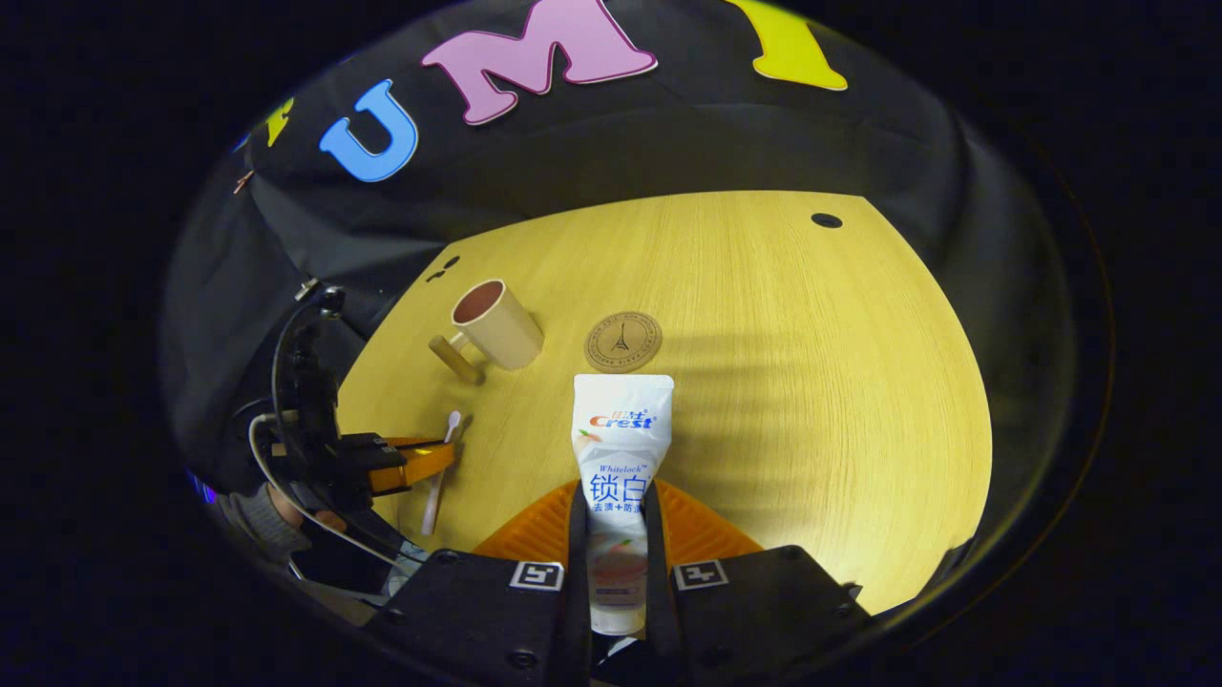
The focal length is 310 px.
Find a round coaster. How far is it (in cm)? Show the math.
Position in the image: (625, 337)
Opposite edges: (586, 342), (660, 342)
Span in the image = 660 - 586 = 74 px
True span ≈ 8.5 cm
Depth = focal length × true span / span in the image = 310 × 8.5 / 74 = 35.6 cm
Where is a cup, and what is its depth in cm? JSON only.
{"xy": [494, 325], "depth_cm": 31.6}
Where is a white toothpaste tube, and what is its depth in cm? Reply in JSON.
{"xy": [621, 402], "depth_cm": 13.7}
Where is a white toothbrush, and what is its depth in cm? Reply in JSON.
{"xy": [455, 416], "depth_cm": 32.9}
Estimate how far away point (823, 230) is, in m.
0.35
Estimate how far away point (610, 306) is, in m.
0.39
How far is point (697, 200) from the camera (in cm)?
49.9
